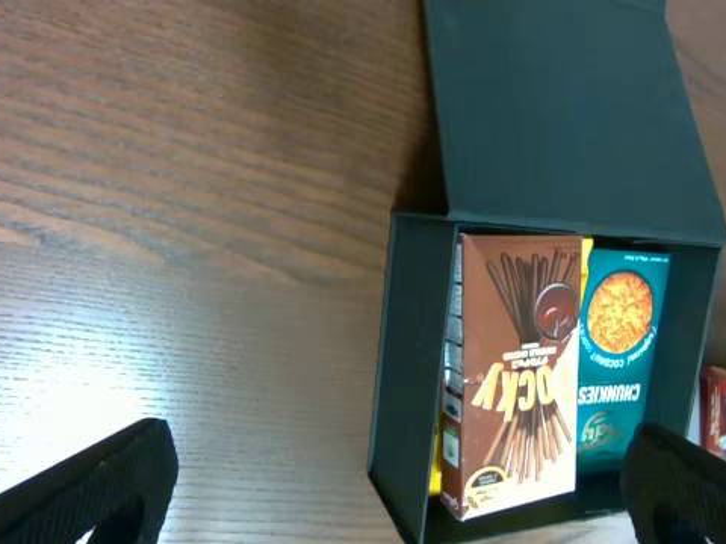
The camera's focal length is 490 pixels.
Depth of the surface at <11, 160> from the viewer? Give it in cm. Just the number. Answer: 25.1
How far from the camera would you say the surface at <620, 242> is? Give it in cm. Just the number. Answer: 32.5
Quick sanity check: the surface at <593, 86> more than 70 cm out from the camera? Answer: no
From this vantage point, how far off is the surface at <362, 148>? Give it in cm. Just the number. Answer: 30.0
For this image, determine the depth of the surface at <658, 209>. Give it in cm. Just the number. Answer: 28.0
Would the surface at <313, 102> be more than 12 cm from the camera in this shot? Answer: yes
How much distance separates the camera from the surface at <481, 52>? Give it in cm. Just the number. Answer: 27.3
